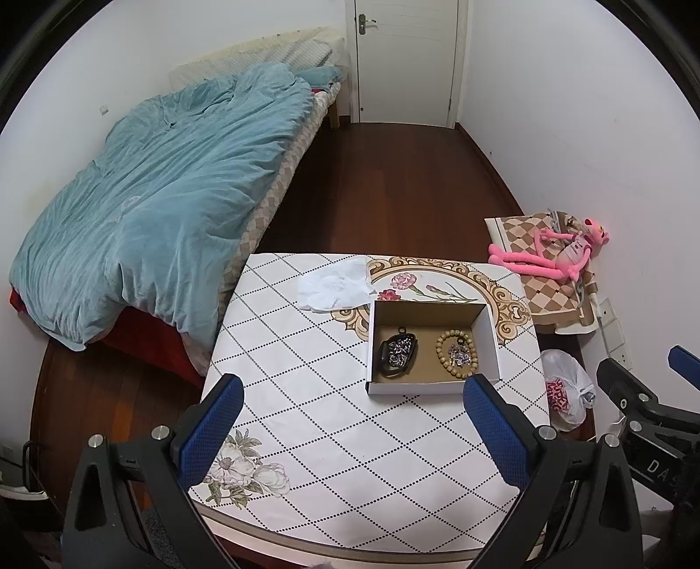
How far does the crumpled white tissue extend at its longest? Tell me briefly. I'd put the crumpled white tissue at 13.1 centimetres.
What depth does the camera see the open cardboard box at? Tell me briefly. Maybe 34.6 centimetres.
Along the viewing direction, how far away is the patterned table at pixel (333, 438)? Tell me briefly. It's 33.8 centimetres away.
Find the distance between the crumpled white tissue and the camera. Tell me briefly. It's roughly 47.1 centimetres from the lens.
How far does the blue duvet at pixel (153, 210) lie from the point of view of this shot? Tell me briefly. The blue duvet sits about 38.4 centimetres away.
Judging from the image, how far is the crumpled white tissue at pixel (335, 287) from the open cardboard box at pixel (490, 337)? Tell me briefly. ~27.0 centimetres
